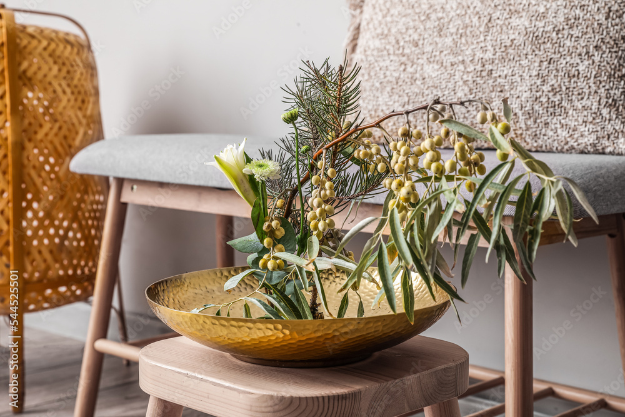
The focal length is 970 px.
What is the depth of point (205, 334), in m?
0.958
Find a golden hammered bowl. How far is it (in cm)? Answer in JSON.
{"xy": [290, 334], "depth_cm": 92.4}
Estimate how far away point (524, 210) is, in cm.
85.6
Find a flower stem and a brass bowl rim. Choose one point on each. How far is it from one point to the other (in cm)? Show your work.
Flower stem: at (299, 180), depth ≈ 99.4 cm
Brass bowl rim: at (277, 321), depth ≈ 92.1 cm
Difference across the image ≈ 13.6 cm
Depth difference = 99.4 - 92.1 = 7.3 cm
Total distance = sqrt(difference across the image^2 + depth difference^2) = sqrt(13.6^2 + 7.3^2) = 15.4 cm
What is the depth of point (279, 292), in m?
0.994
